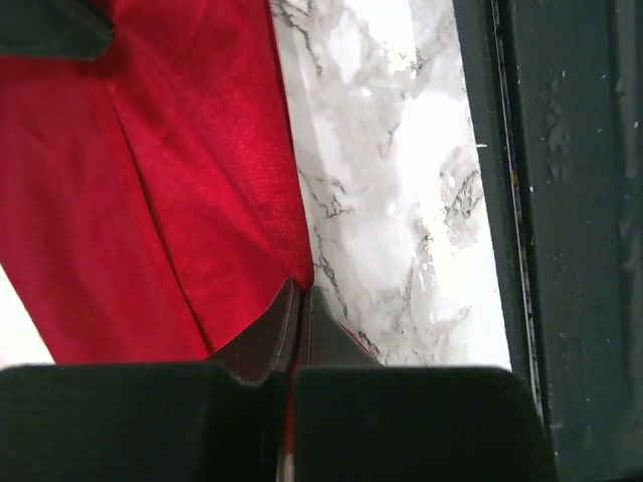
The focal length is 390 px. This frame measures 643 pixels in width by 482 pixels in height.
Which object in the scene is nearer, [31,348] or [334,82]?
[334,82]

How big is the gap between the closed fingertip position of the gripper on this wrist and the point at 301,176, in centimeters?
5.9

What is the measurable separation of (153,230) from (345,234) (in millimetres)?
88

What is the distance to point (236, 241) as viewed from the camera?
0.17 metres

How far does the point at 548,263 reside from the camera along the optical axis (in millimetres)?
189

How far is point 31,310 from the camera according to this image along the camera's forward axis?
0.19 meters

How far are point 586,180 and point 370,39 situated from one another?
11.7 centimetres

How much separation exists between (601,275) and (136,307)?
22.5cm

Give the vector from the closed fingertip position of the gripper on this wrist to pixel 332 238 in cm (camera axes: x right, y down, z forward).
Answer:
(1.0, -2.2, 3.7)

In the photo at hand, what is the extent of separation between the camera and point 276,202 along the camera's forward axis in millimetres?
165

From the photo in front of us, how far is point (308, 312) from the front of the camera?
4.31 inches

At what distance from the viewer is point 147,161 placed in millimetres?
171

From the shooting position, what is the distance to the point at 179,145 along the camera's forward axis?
0.17m

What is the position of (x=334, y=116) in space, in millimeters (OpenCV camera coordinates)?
(4, -57, 173)

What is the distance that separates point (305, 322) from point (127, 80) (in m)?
0.13

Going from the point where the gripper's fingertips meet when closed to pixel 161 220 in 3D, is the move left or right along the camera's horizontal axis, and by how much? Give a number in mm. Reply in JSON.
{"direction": "left", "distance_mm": 67}

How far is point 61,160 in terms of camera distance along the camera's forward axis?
17.5 cm

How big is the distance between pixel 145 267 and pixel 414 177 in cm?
13.1

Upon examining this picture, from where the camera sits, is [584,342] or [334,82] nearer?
[334,82]

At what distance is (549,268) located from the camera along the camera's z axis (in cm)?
18.9

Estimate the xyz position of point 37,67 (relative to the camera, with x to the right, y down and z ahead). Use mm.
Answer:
(-121, -75, 164)

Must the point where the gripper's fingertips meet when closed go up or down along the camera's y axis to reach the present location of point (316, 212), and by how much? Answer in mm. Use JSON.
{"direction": "up", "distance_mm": 34}

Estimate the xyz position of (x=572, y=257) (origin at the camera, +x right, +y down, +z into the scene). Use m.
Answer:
(0.119, 0.006, 0.188)

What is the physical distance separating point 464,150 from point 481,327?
8.8 cm
